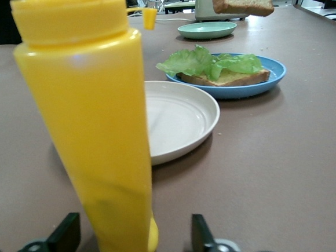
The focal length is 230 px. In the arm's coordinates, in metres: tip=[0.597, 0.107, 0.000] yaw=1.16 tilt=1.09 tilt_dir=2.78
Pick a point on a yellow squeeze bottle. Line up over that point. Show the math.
Yellow squeeze bottle: pixel (98, 133)
Where the gripper would land: (138, 227)
Offset right in the picture ≈ 0.000 m
Offset up in the picture ≈ -0.030 m (measured in the arm's xy plane; from this camera angle, the point appears above the landing spot)
Picture right, in the arm's axes = (cos(yaw), sin(yaw)) = (cos(1.16), sin(1.16)) = (0.399, 0.917)
Picture up, in the arm's axes = (-sin(yaw), cos(yaw)) = (-0.917, 0.399)
Move = offset right × picture right + offset up × picture up = 0.000 × (0.399, 0.917) + (-0.030) × (-0.917, 0.399) = (0.028, -0.012) m
Target = tip + move = (0.597, 0.107) + (0.028, -0.012) = (0.625, 0.095) m
Length of the move = √(0.028² + (-0.012)²) = 0.030 m
Lined up to begin with (within 0.02 m)? 0.030 ≥ 0.02, so no
